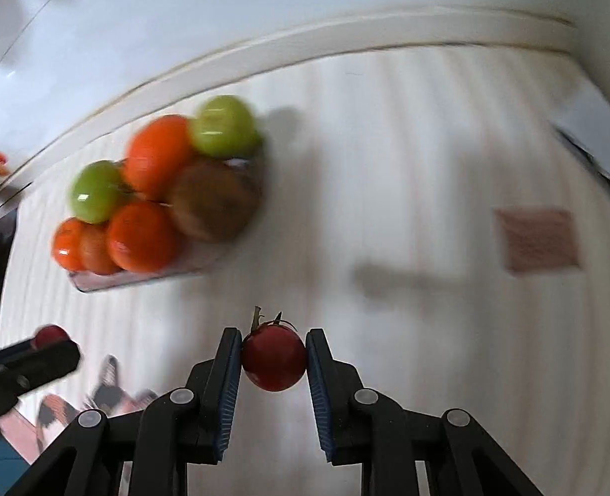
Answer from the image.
- Compute the depth of the spot at pixel (77,125) in camera coordinates. Give it in cm. Roughly is fine.
- roughly 37 cm
- distance from camera to the spot at pixel (487,117)? Give it in cm. Roughly is fine.
- roughly 22 cm
- 8 cm — is the spot at pixel (470,394) closer than that to the camera?
- no
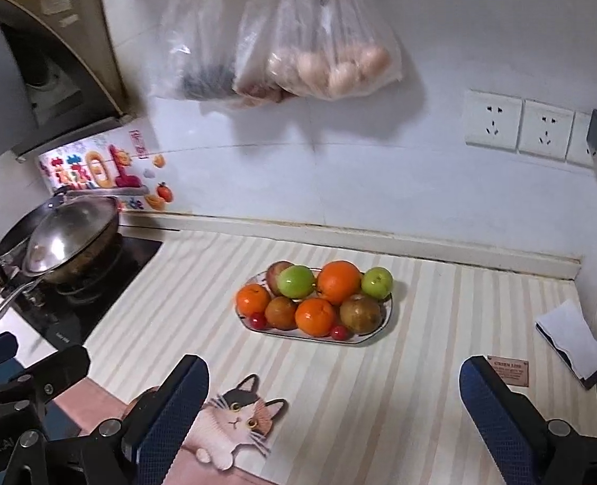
- Compute the depth of the lidded wok seen at (65,241) in camera coordinates. Give it in cm. Roughly is fine.
- roughly 62 cm
- distance from camera to the small white box seen at (571,344)? Give it in cm. Roughly is fine.
- roughly 38 cm
- 23 cm — is the white oval plate seen at (385,325) closer than that to the camera?
- no
